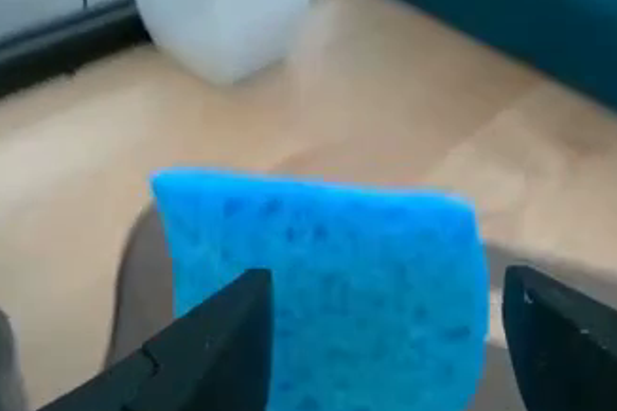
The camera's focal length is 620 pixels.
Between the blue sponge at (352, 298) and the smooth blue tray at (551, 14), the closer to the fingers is the blue sponge.
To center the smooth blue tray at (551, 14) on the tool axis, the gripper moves 4.2 inches right and 1.1 inches up.
